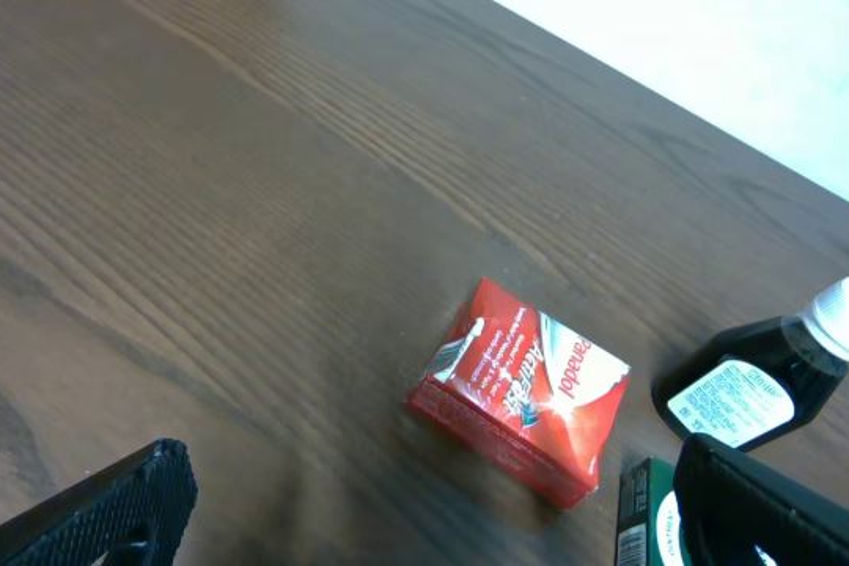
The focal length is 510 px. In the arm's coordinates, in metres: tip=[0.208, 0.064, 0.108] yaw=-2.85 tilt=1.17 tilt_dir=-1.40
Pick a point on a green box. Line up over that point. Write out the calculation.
Green box: pixel (650, 541)
Where the gripper would land: below the picture
Error right in the picture ~ 0.126 m
Error up in the picture ~ 0.017 m
Picture right, in the arm's axes = (cos(yaw), sin(yaw)) = (cos(-2.85), sin(-2.85)) = (-0.958, -0.287)
Picture up, in the arm's axes = (-sin(yaw), cos(yaw)) = (0.287, -0.958)
Move = error right * picture right + error up * picture up = 0.126 * (-0.958, -0.287) + 0.017 * (0.287, -0.958) = (-0.116, -0.052) m
New position = tip + move = (0.208, 0.064) + (-0.116, -0.052) = (0.092, 0.012) m
Length of the move = sqrt((-0.116)**2 + (-0.052)**2) = 0.127 m
Already lined up (within 0.02 m)? 0.127 >= 0.02, so no
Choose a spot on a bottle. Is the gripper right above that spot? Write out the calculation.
Bottle: pixel (752, 387)
Where the gripper would land: below the picture
Error right in the picture ~ 0.177 m
Error up in the picture ~ 0.078 m
Picture right, in the arm's axes = (cos(yaw), sin(yaw)) = (cos(-2.85), sin(-2.85)) = (-0.958, -0.287)
Picture up, in the arm's axes = (-sin(yaw), cos(yaw)) = (0.287, -0.958)
Move = error right * picture right + error up * picture up = 0.177 * (-0.958, -0.287) + 0.078 * (0.287, -0.958) = (-0.147, -0.126) m
New position = tip + move = (0.208, 0.064) + (-0.147, -0.126) = (0.061, -0.062) m
Length of the move = sqrt((-0.147)**2 + (-0.126)**2) = 0.194 m
Lined up (within 0.02 m)? 0.194 >= 0.02, so no
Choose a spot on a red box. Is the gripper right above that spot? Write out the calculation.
Red box: pixel (521, 387)
Where the gripper would land: below the picture
Error right in the picture ~ 0.072 m
Error up in the picture ~ 0.072 m
Picture right, in the arm's axes = (cos(yaw), sin(yaw)) = (cos(-2.85), sin(-2.85)) = (-0.958, -0.287)
Picture up, in the arm's axes = (-sin(yaw), cos(yaw)) = (0.287, -0.958)
Move = error right * picture right + error up * picture up = 0.072 * (-0.958, -0.287) + 0.072 * (0.287, -0.958) = (-0.048, -0.090) m
New position = tip + move = (0.208, 0.064) + (-0.048, -0.090) = (0.160, -0.026) m
Length of the move = sqrt((-0.048)**2 + (-0.090)**2) = 0.102 m
Lined up (within 0.02 m)? 0.102 >= 0.02, so no
